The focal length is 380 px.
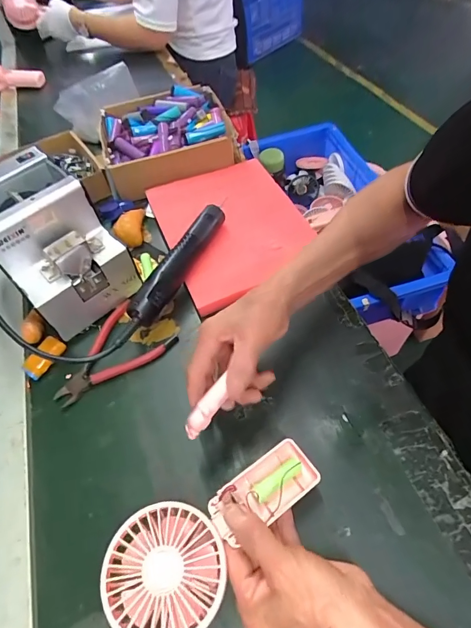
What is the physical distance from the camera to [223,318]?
35.8cm

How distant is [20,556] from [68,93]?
681mm

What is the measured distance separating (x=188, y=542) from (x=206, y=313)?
0.860 ft

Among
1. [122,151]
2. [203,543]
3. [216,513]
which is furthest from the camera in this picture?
[122,151]

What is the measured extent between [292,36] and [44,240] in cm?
221.9

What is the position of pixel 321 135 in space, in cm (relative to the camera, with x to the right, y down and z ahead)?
(22.4, -46.7, 99.6)

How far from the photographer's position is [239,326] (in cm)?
34.5

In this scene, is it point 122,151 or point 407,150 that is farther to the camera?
point 407,150

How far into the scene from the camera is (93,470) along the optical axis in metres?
0.387

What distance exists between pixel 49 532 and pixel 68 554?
0.029 m

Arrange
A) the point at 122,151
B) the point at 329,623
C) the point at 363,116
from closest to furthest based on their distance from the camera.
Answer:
the point at 329,623 < the point at 122,151 < the point at 363,116

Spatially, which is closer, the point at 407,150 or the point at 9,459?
the point at 9,459

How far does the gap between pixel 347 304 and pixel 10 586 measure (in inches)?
17.34

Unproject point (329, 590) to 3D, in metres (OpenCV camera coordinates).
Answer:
(0.060, 0.178, 0.245)

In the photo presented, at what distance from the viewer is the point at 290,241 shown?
0.522 metres

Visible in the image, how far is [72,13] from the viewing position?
0.945m

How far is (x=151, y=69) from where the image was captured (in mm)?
896

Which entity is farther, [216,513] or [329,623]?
[216,513]

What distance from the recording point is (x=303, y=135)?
98.5 cm

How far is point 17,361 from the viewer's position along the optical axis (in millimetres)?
464

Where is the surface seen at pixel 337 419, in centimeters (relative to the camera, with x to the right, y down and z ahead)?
(10.4, 10.9, 39.0)

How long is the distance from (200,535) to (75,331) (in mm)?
297

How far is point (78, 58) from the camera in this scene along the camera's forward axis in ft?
3.289
